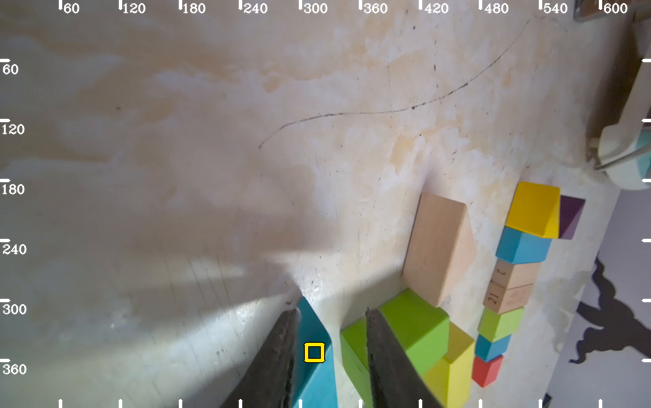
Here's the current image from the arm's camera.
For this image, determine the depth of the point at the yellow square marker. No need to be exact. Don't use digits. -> nine centimetres
